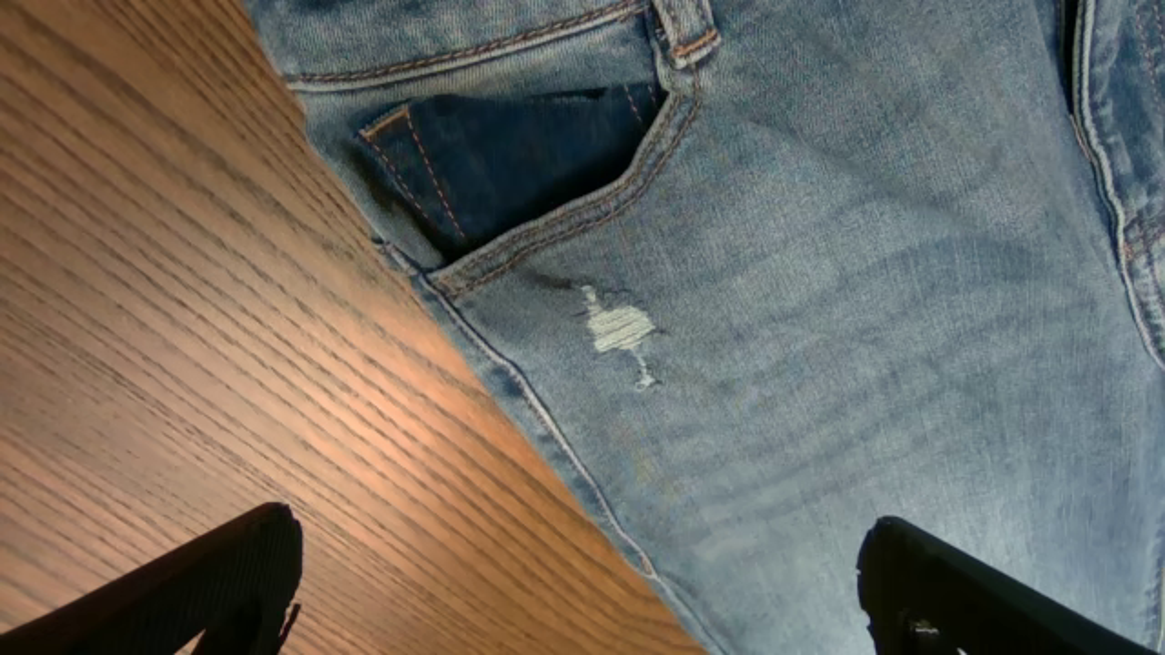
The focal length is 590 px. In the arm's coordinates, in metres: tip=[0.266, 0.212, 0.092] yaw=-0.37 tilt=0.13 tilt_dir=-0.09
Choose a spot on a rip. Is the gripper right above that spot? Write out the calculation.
Rip: at (621, 326)
Where the gripper would land: (540, 302)
Offset right in the image ≈ 0.026 m
Offset up in the image ≈ -0.009 m
Image right, in the arm's axes = (cos(yaw), sin(yaw)) = (cos(-0.37), sin(-0.37)) = (0.932, -0.362)
Image up, in the arm's axes = (-sin(yaw), cos(yaw)) = (0.362, 0.932)
Move = offset right × image right + offset up × image up = 0.026 × (0.932, -0.362) + (-0.009) × (0.362, 0.932) = (0.021, -0.018) m
Target = tip + move = (0.266, 0.212) + (0.021, -0.018) = (0.287, 0.194) m
Length of the move = √(0.021² + (-0.018)²) = 0.028 m
Lined up (within 0.02 m)? 0.028 ≥ 0.02, so no
